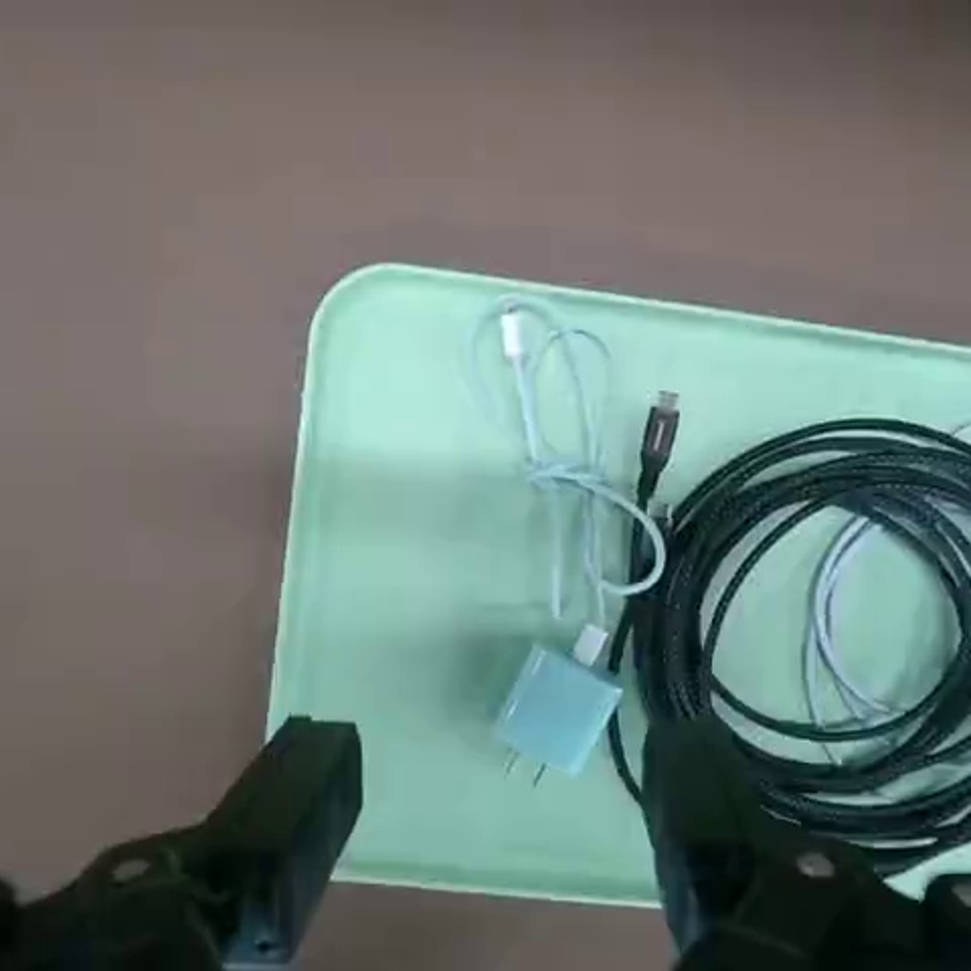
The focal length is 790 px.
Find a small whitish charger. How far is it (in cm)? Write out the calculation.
Pixel: (561, 702)
Opposite edges: (533, 759), (599, 627)
Apparent span = √((599 − 533)² + (759 − 627)²) = 148 px
Real span ≈ 6.3 cm
Depth = focal length × real span / apparent span = 790 × 6.3 / 148 = 33.6 cm
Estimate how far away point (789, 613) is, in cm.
35.4
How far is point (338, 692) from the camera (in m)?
0.342
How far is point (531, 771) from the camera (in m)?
0.350
